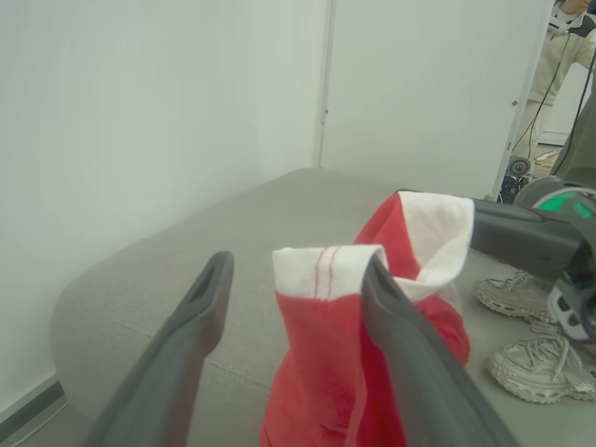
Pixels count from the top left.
what depth is the surface at column 102, row 356 at
[inches] Number only. 16.2
I need to know if the surface at column 527, row 158 is closer than 30 inches to the camera. Yes or no? No.
Measure how far the surface at column 231, row 359 and the surface at column 18, row 55 are from each other. [inches] Number only. 22.7
